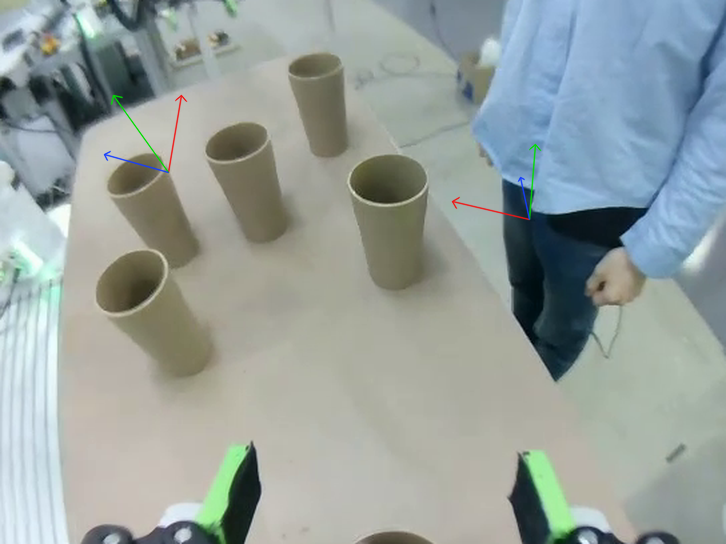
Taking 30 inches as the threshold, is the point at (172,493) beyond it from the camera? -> No.
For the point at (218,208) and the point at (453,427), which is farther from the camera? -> The point at (218,208).
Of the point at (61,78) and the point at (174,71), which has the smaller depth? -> The point at (61,78).
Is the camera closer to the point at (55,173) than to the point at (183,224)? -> No.
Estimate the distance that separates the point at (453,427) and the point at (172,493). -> 12.8 inches.
